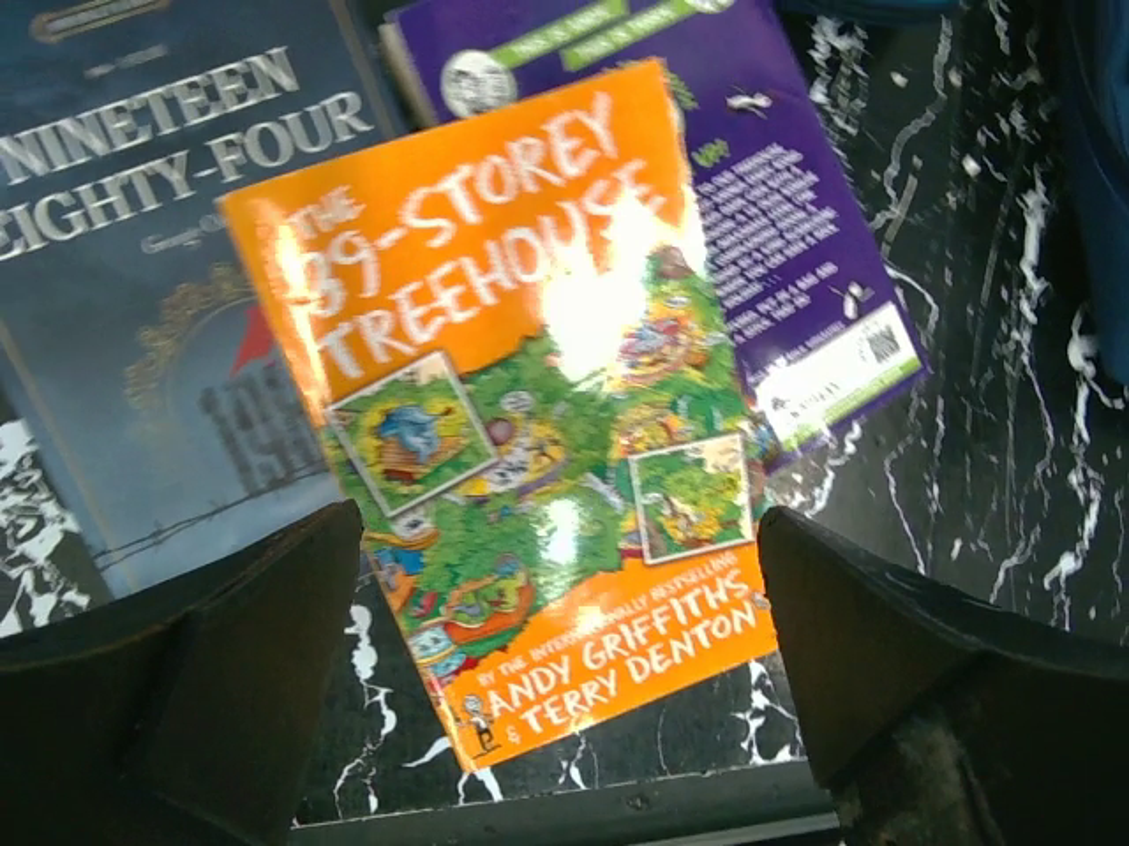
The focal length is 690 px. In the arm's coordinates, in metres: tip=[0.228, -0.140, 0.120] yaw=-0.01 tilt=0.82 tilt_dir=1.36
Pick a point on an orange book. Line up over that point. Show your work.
Orange book: at (547, 441)
Where the gripper would land: (513, 475)
Gap right in the picture: about 0.010 m
Gap up in the picture: about 0.011 m
Picture right, in the arm's axes = (cos(yaw), sin(yaw)) = (cos(-0.01), sin(-0.01)) = (1.000, -0.010)
Picture up, in the arm's axes = (-sin(yaw), cos(yaw)) = (0.010, 1.000)
Move = gap right * picture right + gap up * picture up = 0.010 * (1.000, -0.010) + 0.011 * (0.010, 1.000) = (0.010, 0.011) m
New position = tip + move = (0.228, -0.140) + (0.010, 0.011) = (0.238, -0.129) m
Length of the move = sqrt(0.010^2 + 0.011^2) = 0.015 m
Lined up before the move (within 0.02 m)? 0.015 < 0.02, so yes
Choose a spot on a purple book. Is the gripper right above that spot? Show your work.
Purple book: at (777, 230)
Where the gripper would land: (513, 475)
Gap right in the picture: about 0.099 m
Gap up in the picture: about 0.086 m
Picture right, in the arm's axes = (cos(yaw), sin(yaw)) = (cos(-0.01), sin(-0.01)) = (1.000, -0.010)
Picture up, in the arm's axes = (-sin(yaw), cos(yaw)) = (0.010, 1.000)
Move = gap right * picture right + gap up * picture up = 0.099 * (1.000, -0.010) + 0.086 * (0.010, 1.000) = (0.100, 0.085) m
New position = tip + move = (0.228, -0.140) + (0.100, 0.085) = (0.328, -0.055) m
Length of the move = sqrt(0.100^2 + 0.085^2) = 0.131 m
Lined up (within 0.02 m)? 0.131 >= 0.02, so no
